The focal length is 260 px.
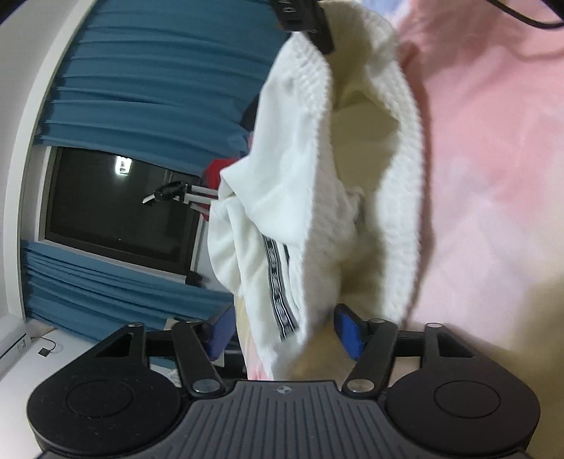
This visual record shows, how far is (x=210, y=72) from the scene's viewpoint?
1437mm

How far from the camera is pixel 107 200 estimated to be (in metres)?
1.698

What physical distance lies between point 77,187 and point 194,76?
4.189 ft

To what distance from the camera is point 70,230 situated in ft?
5.517

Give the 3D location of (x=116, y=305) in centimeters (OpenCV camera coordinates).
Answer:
(-139.2, 50.4, 178.4)

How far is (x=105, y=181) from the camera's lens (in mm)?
1649

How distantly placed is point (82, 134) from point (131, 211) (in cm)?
73.6

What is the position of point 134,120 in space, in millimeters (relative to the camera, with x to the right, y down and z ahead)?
(-1026, -821, 1417)

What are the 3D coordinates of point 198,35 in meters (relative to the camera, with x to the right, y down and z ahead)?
(-0.598, -1.405, 1.300)

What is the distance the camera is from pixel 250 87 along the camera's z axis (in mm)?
1523

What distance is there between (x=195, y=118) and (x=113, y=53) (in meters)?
0.902

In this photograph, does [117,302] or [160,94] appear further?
[117,302]

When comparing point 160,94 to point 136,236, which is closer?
point 160,94

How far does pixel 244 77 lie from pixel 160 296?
5.522 ft

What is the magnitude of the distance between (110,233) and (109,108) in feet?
3.202

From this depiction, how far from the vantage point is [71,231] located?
66.43 inches

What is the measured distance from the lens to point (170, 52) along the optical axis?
1.319 m

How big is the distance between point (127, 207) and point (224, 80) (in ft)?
3.848

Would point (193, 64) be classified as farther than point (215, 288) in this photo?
No

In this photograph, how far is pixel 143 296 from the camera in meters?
1.796

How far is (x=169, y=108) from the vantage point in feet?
4.756
